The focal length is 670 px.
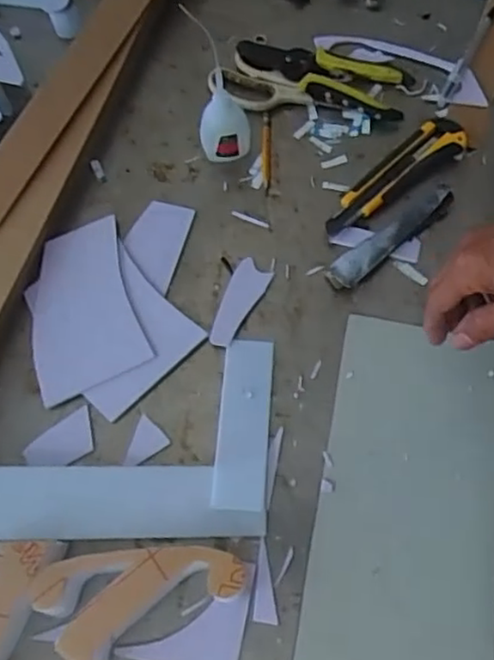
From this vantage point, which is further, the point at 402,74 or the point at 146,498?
the point at 402,74

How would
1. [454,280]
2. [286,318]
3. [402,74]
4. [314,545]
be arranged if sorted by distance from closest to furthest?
[454,280], [314,545], [286,318], [402,74]

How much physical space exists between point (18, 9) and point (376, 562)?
2.045 ft

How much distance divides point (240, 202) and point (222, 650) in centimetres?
35.4

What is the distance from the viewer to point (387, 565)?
0.494 metres

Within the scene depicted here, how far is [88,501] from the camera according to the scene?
0.505 metres

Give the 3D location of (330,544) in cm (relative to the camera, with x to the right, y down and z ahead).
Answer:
(6.2, 15.5, 50.2)

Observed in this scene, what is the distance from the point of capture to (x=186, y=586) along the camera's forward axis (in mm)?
502

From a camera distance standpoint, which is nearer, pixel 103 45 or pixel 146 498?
pixel 146 498

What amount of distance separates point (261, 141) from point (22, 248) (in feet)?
0.780

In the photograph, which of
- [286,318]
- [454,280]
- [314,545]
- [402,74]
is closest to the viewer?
[454,280]

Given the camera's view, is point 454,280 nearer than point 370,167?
Yes

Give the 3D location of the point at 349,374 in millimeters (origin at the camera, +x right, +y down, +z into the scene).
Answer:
(83, 35, 544)

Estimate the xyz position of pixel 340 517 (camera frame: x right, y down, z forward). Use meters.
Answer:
(0.070, 0.138, 0.506)

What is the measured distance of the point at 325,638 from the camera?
487 mm

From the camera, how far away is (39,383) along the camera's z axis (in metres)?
0.553

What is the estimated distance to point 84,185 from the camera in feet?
2.035

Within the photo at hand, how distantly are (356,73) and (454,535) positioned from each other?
430 millimetres

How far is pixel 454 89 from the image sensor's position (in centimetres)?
62.7

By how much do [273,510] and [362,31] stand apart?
48.8 cm

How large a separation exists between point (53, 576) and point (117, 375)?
0.495 feet

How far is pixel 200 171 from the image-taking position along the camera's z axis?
616 millimetres

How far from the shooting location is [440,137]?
59.8 centimetres
